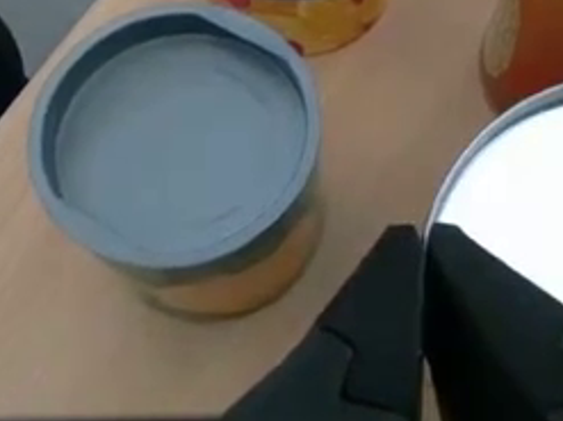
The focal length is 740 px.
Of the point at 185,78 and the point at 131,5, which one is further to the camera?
the point at 131,5

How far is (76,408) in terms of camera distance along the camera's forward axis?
203 millimetres

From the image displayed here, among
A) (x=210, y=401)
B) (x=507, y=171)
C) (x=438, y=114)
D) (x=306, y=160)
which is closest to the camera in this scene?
(x=507, y=171)

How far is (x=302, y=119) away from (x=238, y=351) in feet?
0.23

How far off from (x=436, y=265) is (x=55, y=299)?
14.9 centimetres

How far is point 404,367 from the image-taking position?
0.07m

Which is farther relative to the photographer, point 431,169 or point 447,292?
point 431,169

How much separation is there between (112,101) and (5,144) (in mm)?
71

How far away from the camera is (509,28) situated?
0.20 m

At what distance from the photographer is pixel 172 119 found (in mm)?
173

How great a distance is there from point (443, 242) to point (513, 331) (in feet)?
0.09

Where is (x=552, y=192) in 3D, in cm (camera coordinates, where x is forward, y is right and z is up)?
(13.0, 4.9, 0.3)

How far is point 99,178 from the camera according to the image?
0.552ft

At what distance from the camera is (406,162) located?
219 millimetres

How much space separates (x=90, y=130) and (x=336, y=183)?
0.249ft

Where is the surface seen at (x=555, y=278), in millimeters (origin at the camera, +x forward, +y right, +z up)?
(127, 48, -12)

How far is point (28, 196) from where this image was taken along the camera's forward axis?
0.23 m

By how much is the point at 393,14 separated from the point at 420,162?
0.05 m

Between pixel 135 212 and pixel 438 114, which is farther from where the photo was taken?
pixel 438 114

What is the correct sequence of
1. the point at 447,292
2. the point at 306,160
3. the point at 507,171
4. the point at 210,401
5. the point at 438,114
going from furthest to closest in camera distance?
the point at 438,114 > the point at 210,401 > the point at 306,160 > the point at 507,171 > the point at 447,292

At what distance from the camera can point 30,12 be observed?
4.370ft

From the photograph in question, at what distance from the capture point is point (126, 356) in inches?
8.15

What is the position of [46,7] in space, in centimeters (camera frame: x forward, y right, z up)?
(133.4, -41.2, 36.0)
